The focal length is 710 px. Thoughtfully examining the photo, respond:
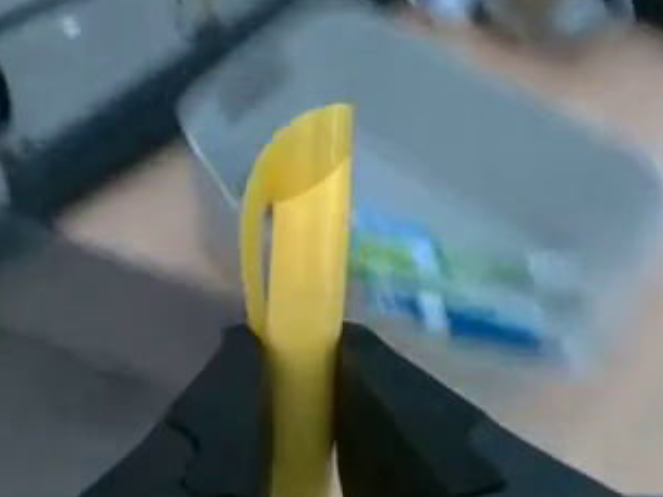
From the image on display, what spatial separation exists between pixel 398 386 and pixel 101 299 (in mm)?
283

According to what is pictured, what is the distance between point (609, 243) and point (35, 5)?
154.1 cm

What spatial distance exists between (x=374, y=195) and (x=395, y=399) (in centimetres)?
33.5

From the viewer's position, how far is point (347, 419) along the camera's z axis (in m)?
0.09

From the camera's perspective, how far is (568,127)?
0.36m

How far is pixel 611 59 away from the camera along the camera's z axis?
0.53 meters

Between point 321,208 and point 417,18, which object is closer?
point 321,208

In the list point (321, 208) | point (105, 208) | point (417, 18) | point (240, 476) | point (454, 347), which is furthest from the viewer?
point (417, 18)

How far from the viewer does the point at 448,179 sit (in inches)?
16.63

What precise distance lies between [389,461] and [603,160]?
0.32m

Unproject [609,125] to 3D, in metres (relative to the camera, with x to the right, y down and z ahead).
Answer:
(0.179, -0.081, 0.491)

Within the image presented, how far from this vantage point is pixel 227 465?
6.4cm

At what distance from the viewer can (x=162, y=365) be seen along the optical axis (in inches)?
12.88

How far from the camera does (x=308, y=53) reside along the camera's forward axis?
382 mm

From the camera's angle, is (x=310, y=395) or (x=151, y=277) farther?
(x=151, y=277)

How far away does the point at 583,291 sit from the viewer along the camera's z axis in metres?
0.38

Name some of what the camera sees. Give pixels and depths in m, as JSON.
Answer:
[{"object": "yellow marker", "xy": [297, 267], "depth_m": 0.094}]

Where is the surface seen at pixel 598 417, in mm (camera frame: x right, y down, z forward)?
(126, 81, 362)
